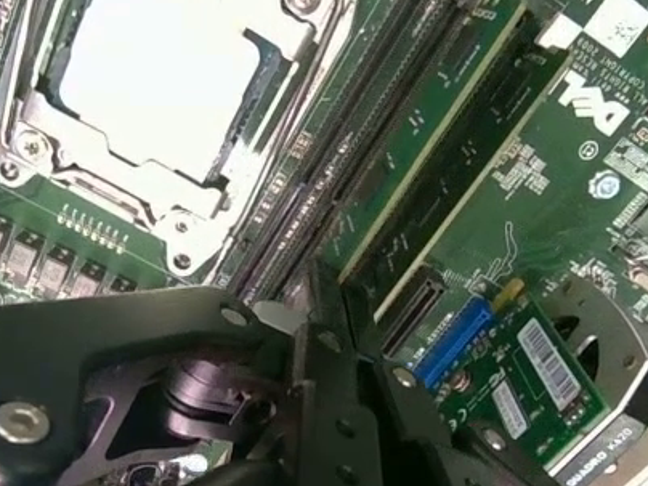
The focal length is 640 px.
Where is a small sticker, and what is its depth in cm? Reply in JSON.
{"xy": [621, 20], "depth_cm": 15.7}
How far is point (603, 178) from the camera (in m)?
0.176
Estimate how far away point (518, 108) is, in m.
0.145
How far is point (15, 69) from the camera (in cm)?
16.8
